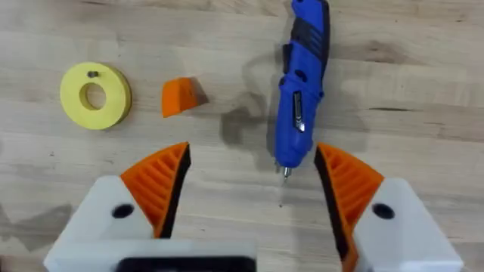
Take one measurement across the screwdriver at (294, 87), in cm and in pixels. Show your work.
Physical span ≈ 5.4 cm
Opposite edges: (278, 86), (322, 90)
Apparent span = √((322 - 278)² + (90 - 86)²) = 44 px
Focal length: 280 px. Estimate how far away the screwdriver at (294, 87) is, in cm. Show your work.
Depth = focal length · physical span / apparent span = 280 · 5.4 / 44 = 34.4 cm
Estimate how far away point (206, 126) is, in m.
0.383
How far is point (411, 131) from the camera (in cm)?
37.2
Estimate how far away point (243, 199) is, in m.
0.402
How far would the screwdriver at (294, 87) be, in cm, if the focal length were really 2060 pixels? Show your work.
Depth = focal length · physical span / apparent span = 2060 · 5.4 / 44 = 252.8 cm
